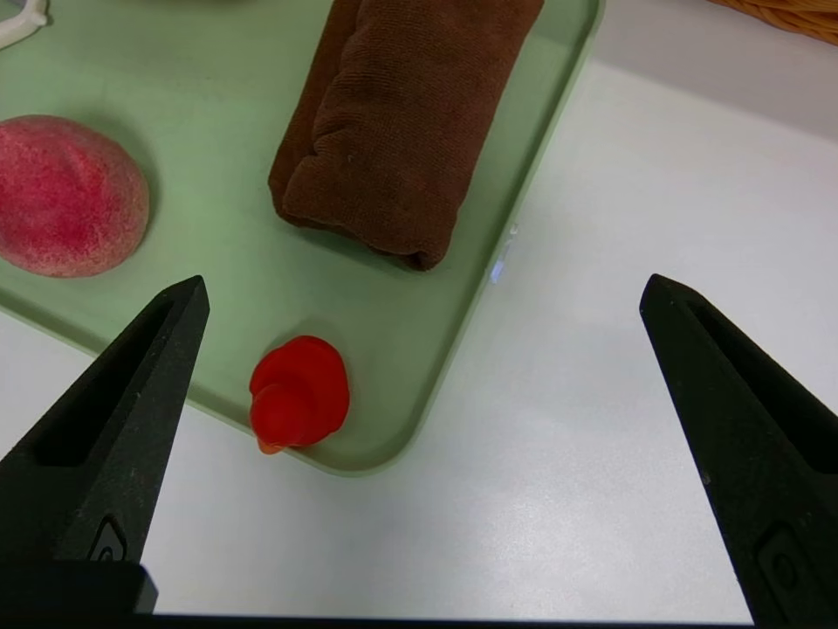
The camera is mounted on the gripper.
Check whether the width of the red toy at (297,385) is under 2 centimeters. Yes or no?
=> no
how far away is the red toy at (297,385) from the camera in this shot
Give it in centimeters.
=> 24.7 centimeters
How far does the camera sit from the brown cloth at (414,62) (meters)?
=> 0.213 meters
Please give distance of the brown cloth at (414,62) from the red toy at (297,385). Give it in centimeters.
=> 13.9 centimeters
